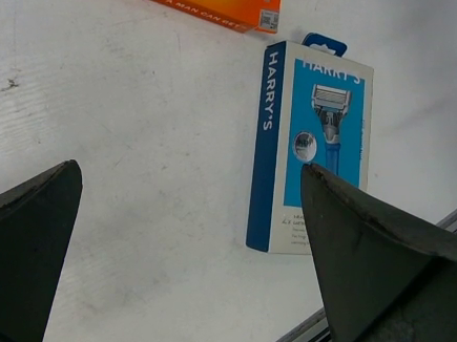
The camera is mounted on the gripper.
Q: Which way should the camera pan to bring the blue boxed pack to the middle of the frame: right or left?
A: Right
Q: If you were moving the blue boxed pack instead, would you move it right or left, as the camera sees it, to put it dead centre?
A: Left
